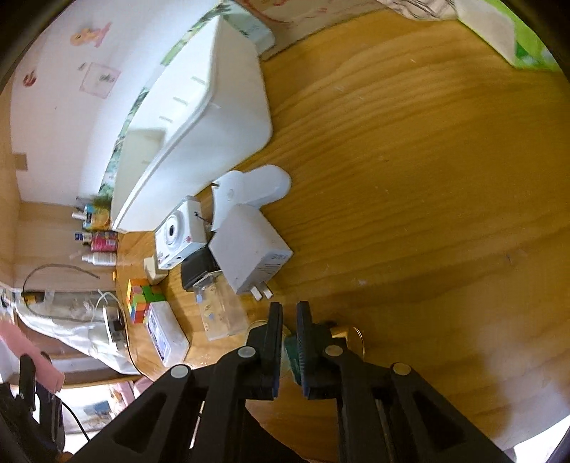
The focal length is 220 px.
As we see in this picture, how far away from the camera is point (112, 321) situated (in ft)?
1.708

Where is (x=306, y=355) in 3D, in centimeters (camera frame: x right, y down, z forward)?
(0.7, 3.9, 7.6)

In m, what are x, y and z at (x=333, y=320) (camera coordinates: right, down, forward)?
(0.032, 0.050, 0.153)

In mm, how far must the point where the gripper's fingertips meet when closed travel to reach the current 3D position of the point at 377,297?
59

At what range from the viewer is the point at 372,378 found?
2.56 inches

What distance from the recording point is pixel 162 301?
30.2 centimetres

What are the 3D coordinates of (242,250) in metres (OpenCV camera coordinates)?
(-0.035, -0.001, 0.165)

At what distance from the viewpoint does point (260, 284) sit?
0.580 ft

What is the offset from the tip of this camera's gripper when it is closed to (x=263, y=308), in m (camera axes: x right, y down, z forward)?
(-0.024, 0.014, 0.061)

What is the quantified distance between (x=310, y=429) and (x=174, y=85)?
52.0 centimetres

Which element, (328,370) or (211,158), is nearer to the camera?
(328,370)

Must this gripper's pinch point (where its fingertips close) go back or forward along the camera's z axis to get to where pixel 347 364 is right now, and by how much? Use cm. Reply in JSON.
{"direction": "back", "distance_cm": 6.0}

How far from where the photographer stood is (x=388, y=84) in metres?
0.129

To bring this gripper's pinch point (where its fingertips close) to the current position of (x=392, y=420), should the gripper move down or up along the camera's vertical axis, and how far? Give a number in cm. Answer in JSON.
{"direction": "down", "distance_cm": 1.8}

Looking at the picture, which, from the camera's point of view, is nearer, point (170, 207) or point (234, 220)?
point (234, 220)

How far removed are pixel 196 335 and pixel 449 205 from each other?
301 mm

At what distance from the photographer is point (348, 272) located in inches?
5.85

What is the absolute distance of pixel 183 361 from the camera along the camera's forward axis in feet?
0.913

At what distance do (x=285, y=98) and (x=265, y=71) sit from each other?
78 millimetres

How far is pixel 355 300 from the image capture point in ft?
0.475

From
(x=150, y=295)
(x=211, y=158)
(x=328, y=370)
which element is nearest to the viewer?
(x=328, y=370)

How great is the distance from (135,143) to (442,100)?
1.647 ft

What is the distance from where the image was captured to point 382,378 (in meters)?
0.065

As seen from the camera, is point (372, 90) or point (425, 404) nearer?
point (425, 404)

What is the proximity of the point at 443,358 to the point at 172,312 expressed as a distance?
334mm

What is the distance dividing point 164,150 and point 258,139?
8.5cm

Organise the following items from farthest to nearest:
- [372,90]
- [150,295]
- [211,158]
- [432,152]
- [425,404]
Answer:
[150,295] > [211,158] > [372,90] > [432,152] > [425,404]
